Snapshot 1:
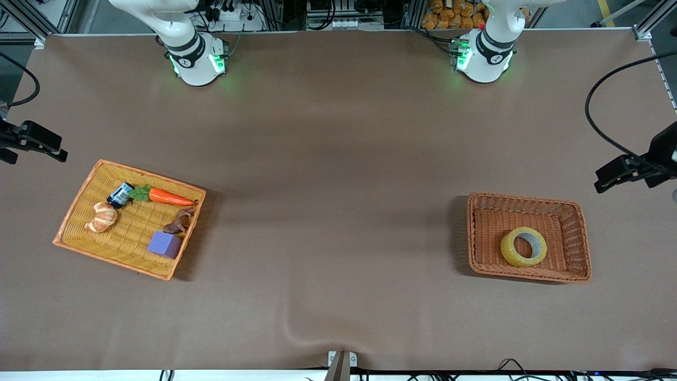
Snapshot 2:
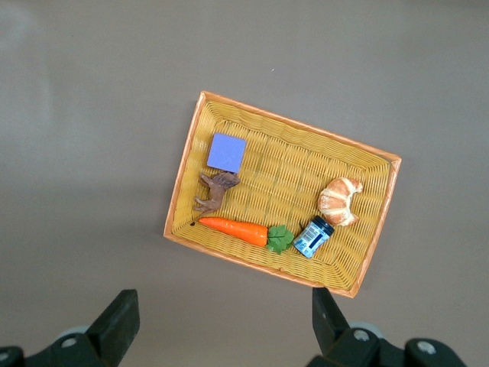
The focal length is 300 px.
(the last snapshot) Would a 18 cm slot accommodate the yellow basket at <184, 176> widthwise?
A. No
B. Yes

A

